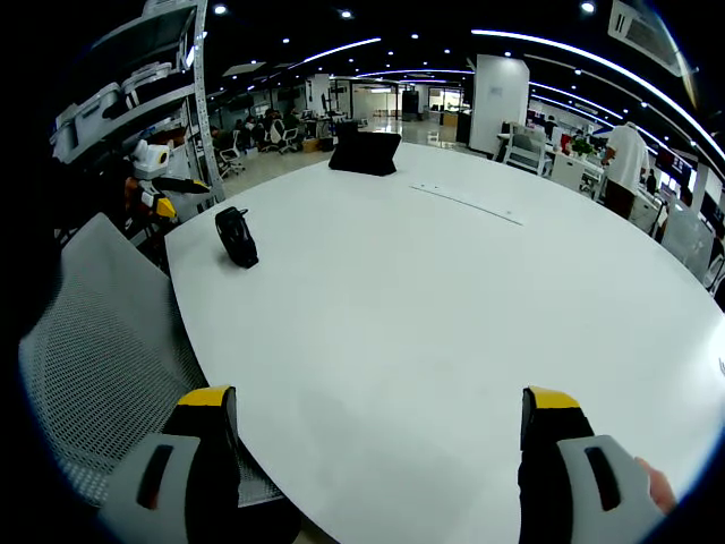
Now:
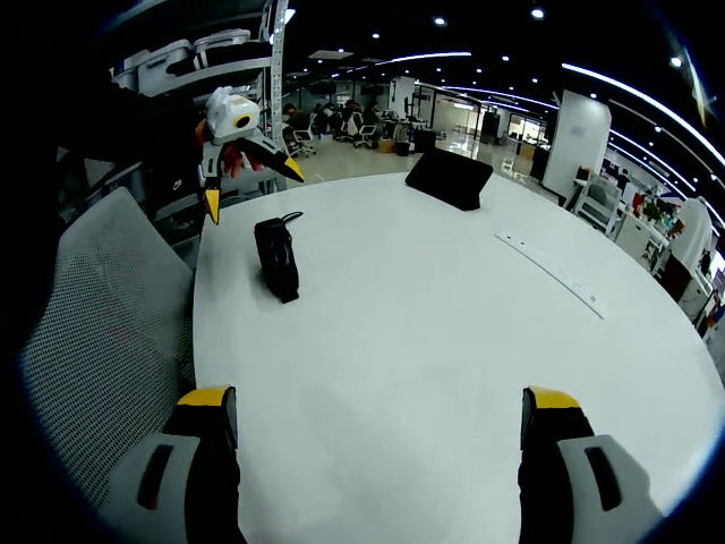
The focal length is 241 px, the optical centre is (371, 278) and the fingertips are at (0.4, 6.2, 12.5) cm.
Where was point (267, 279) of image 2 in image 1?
[232, 255]
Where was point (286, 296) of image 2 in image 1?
[249, 263]
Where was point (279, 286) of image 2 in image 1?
[242, 258]
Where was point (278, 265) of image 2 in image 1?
[238, 240]
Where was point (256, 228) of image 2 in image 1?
[216, 217]
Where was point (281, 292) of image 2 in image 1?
[245, 262]
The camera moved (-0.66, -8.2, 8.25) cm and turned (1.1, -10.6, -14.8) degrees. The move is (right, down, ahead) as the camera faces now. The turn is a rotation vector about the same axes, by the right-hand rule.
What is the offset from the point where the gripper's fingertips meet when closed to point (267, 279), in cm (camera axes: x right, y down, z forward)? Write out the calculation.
Match in image 1: (232, 255)
Lens distortion: too large to triangulate
Estimated depth: about 30.9 cm
Right of the camera: about -14.3 cm
Down from the camera: about 0.1 cm
Offset = (right, down, depth) - fingertips = (-14.3, 0.1, 30.9) - (0.4, 6.2, 12.5) = (-14.7, -6.1, 18.4) cm
Between the fingers? no
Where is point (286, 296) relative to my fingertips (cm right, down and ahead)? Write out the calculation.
Match in image 1: (249, 263)
Lens distortion: too large to triangulate
Estimated depth: about 29.7 cm
Right of the camera: about -11.0 cm
Down from the camera: about 2.4 cm
Offset = (right, down, depth) - fingertips = (-11.0, 2.4, 29.7) - (0.4, 6.2, 12.5) = (-11.4, -3.8, 17.2) cm
Between the fingers? no
